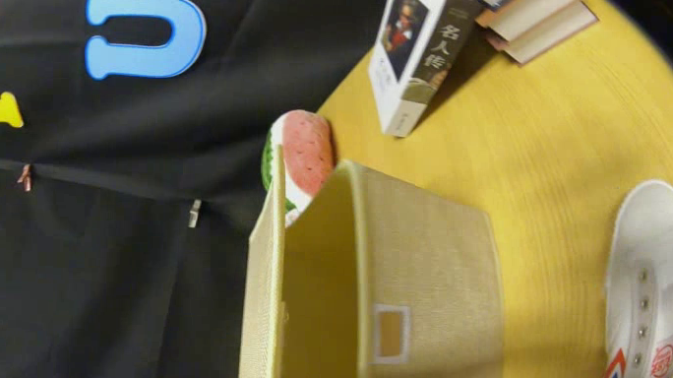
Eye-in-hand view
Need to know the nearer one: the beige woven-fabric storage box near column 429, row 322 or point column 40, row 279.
beige woven-fabric storage box near column 429, row 322
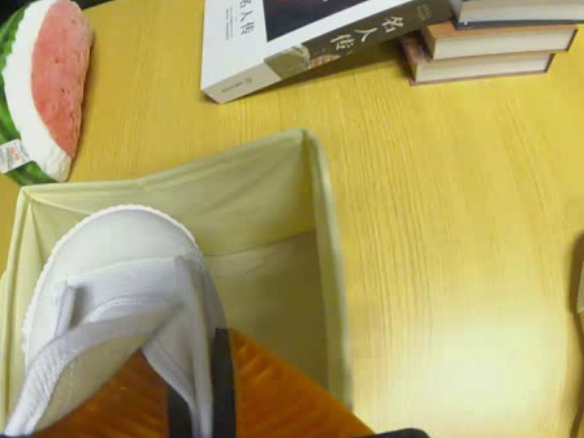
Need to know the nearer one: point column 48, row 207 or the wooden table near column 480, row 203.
point column 48, row 207
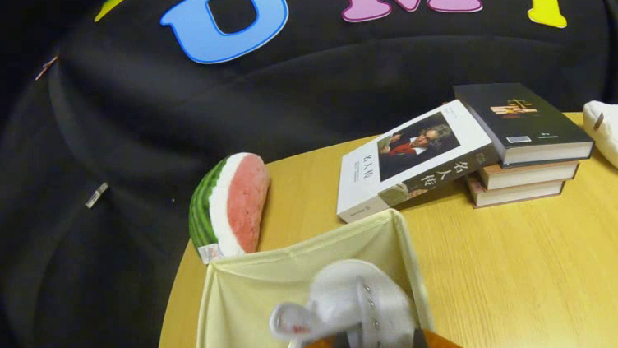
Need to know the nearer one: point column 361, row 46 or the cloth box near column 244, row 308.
cloth box near column 244, row 308
